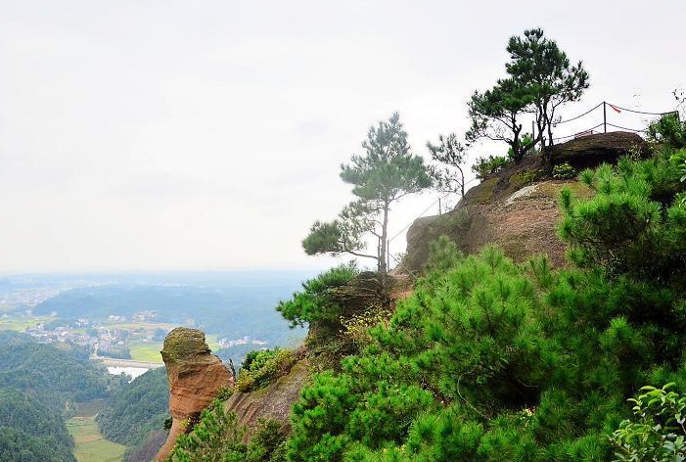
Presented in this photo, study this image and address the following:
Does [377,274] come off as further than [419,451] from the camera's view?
Yes

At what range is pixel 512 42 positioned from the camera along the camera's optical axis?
41.9 ft

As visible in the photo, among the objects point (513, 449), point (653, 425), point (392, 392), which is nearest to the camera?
point (653, 425)

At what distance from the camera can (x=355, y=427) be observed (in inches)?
207

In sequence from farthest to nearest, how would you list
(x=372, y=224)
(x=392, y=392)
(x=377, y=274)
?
(x=372, y=224) > (x=377, y=274) > (x=392, y=392)

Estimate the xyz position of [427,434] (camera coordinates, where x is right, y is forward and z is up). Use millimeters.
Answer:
(676, 3715, -1629)

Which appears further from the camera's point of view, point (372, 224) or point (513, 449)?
point (372, 224)

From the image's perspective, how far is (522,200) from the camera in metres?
11.6

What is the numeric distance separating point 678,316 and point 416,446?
7.52 feet

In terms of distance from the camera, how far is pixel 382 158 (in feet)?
56.5

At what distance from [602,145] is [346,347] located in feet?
31.1

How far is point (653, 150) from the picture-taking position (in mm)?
9690

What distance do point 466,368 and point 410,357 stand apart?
1.31 m

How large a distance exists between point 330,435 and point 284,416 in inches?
140

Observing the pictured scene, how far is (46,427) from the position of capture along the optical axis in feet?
256

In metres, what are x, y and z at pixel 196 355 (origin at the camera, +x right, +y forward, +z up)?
(-4.13, 13.21, -3.54)

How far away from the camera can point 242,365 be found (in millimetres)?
12905

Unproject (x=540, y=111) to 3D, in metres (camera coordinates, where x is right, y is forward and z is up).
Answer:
(5.37, 12.83, 3.23)

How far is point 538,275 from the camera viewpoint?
4429 millimetres

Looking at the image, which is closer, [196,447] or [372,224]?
[196,447]

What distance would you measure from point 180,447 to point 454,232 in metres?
8.12

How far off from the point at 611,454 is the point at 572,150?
1203 centimetres

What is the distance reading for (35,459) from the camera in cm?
5784
